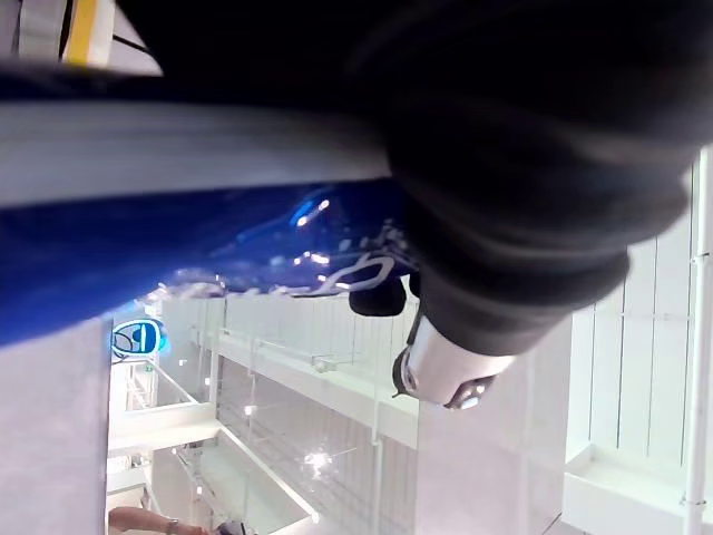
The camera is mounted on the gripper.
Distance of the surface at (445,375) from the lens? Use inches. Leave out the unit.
4.8
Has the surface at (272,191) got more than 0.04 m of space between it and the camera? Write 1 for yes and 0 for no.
1
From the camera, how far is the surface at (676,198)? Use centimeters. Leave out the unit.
6.7
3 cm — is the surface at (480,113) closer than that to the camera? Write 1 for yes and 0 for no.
0
